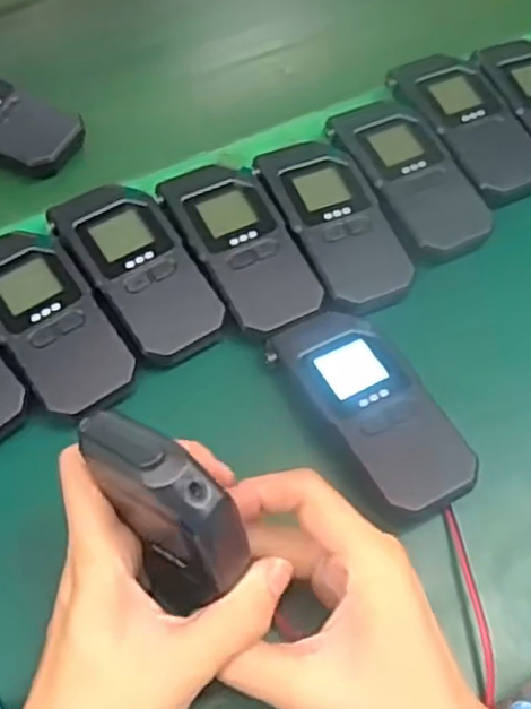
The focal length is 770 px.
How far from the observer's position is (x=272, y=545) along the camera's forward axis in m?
0.336

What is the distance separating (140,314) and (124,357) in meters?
0.026

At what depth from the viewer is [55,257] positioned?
42.6 cm

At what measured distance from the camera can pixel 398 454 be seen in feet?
1.262

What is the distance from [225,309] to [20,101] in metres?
0.206

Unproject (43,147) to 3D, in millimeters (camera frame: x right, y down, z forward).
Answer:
(-140, -130, 472)

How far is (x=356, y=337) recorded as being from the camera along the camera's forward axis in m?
0.419

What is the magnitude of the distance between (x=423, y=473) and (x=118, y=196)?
0.753 feet

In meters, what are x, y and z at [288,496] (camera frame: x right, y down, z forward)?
(0.009, 0.056, 0.316)

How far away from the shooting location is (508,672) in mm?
369

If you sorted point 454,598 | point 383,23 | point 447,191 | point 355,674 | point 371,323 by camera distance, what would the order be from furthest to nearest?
1. point 383,23
2. point 447,191
3. point 371,323
4. point 454,598
5. point 355,674

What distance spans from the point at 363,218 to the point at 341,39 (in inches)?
31.67

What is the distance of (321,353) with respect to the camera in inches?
16.27

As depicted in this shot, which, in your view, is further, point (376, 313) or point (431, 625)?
point (376, 313)

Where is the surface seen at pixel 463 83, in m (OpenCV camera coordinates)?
(0.133, -0.182, 0.513)

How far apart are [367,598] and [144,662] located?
0.088 m

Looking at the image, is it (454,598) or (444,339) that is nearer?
(454,598)

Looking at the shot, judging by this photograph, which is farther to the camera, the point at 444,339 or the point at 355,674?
the point at 444,339

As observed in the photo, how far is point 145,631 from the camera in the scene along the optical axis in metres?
0.301

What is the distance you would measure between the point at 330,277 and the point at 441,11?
2.817 ft

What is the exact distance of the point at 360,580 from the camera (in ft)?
1.016

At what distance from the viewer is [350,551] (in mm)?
312

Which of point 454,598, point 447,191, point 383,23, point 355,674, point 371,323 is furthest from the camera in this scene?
point 383,23
